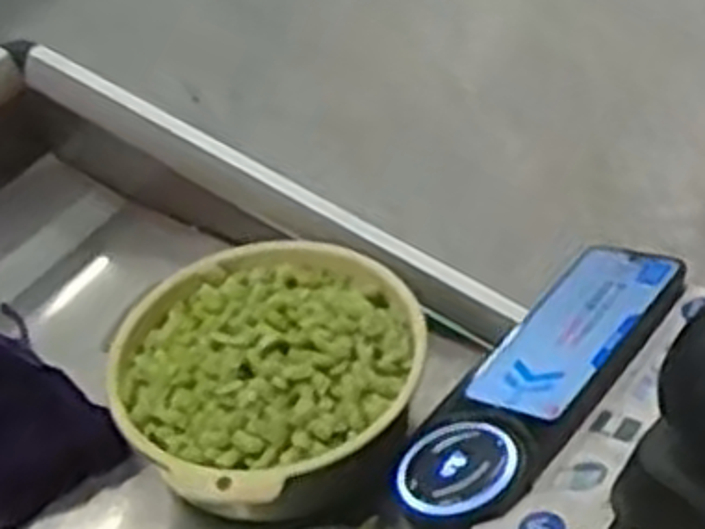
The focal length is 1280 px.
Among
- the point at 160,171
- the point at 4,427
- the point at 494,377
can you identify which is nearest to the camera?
the point at 494,377

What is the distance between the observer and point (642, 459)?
25.10 inches

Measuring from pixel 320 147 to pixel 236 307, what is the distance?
1.46 m

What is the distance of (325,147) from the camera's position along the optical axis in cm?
228.7

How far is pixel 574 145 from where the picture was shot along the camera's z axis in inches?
89.63

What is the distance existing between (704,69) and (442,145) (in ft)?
1.81

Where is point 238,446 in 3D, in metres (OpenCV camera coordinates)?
(-0.067, 0.108, 0.763)

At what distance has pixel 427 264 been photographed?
3.385ft

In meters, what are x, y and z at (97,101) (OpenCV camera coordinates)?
(-0.212, -0.135, 1.107)

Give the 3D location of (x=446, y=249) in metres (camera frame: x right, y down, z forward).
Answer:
(0.156, -0.024, 2.130)

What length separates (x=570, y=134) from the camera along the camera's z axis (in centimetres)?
228.3

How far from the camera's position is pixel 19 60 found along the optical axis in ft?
3.47

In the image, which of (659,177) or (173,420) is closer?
(173,420)

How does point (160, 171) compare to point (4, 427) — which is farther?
point (160, 171)

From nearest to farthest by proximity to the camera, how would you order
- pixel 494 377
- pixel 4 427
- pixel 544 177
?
pixel 494 377 → pixel 4 427 → pixel 544 177

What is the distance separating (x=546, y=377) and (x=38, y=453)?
34.2 cm

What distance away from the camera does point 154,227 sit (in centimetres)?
106.8

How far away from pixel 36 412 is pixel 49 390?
17 mm

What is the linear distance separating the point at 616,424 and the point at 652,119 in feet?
5.52

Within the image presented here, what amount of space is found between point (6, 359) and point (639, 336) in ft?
1.36

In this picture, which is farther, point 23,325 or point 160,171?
point 160,171

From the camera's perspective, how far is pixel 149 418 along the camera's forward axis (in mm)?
794

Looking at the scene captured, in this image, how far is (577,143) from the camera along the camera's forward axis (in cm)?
228.1
